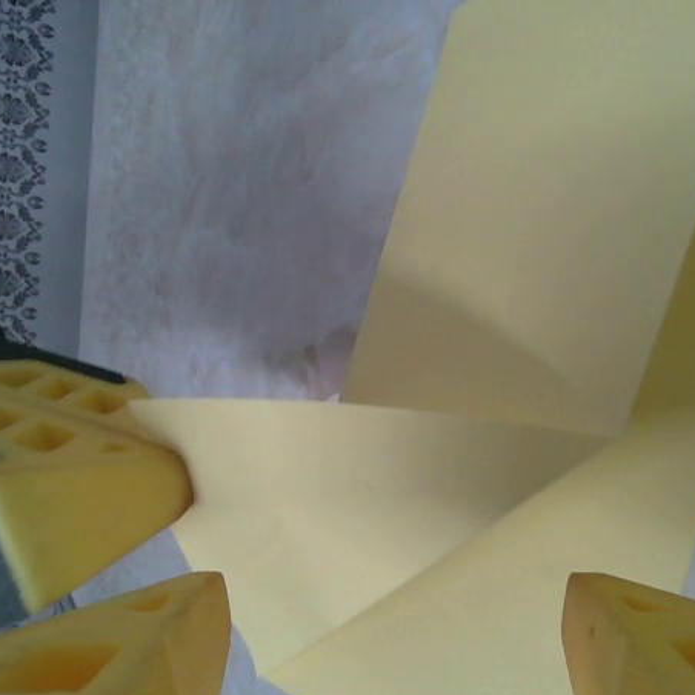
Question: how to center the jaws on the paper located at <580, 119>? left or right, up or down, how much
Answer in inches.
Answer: right by 1.6 and up by 2.6

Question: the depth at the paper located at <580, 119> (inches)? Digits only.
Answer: 5.3

